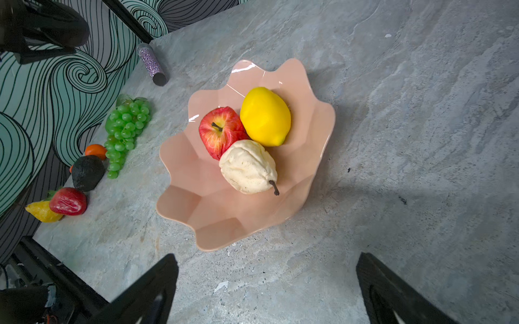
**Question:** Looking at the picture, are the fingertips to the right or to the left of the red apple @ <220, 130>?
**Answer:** right

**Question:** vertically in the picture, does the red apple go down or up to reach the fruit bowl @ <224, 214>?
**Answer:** down

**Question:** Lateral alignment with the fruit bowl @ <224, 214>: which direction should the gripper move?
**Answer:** left

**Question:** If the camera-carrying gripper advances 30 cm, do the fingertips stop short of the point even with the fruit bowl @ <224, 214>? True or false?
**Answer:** false

